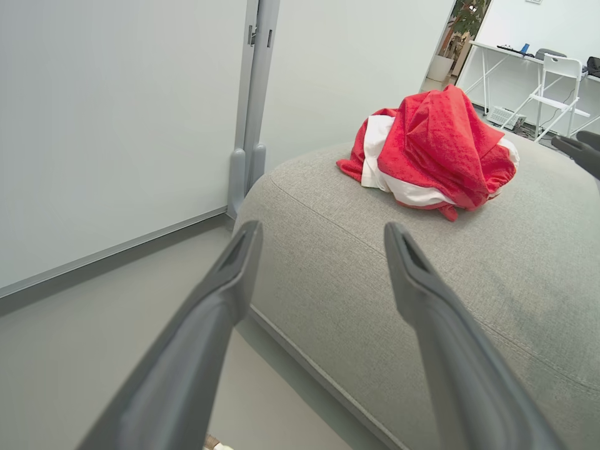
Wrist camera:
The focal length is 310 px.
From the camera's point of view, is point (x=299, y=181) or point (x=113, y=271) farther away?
Point (x=113, y=271), I'd say.

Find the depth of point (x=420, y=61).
Roughly 1195mm.

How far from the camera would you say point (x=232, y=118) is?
About 670mm from the camera.

